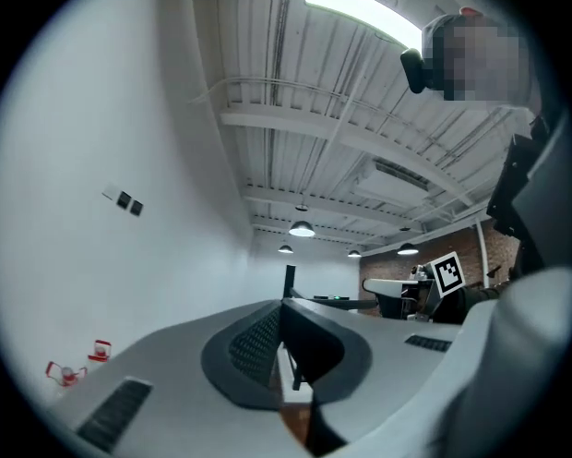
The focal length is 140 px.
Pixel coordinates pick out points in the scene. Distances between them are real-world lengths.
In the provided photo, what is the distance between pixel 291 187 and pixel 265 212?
1776 mm

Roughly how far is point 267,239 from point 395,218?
5105 mm

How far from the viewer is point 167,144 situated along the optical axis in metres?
0.836

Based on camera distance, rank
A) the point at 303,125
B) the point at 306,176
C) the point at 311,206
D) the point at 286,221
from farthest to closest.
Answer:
the point at 286,221, the point at 311,206, the point at 306,176, the point at 303,125

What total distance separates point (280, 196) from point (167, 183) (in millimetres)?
2527

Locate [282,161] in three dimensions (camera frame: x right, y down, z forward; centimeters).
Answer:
(-6.0, -126.6, 244.1)

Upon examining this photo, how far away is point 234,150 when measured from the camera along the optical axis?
6.950 ft

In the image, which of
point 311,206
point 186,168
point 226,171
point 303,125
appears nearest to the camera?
point 186,168

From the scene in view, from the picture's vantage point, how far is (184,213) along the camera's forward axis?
1.279m

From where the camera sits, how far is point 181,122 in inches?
35.05

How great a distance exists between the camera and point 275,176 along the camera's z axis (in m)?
2.887

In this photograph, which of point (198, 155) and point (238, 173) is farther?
point (238, 173)

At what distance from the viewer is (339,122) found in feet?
3.971

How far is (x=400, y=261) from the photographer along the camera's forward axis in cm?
447.9

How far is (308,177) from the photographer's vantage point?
2793 millimetres

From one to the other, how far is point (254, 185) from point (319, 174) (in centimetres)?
156.6

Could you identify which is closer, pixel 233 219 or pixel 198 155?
pixel 198 155

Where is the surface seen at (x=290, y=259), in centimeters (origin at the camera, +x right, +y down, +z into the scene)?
(19.6, 141.6, 645.0)

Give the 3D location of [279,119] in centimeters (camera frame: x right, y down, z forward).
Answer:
(-8.1, -128.8, 139.0)

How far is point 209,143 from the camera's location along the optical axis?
1447mm

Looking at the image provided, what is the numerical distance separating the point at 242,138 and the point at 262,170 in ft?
2.639

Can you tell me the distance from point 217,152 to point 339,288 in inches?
289.80

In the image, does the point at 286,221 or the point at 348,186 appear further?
the point at 286,221
